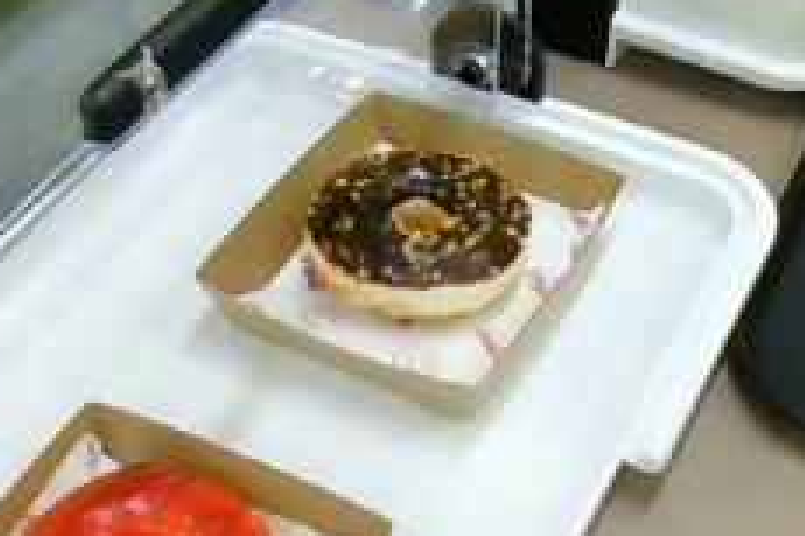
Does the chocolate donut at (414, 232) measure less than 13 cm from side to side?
yes

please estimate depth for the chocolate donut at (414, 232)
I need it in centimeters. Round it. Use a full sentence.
Looking through the camera, the chocolate donut at (414, 232) is about 52 cm away.

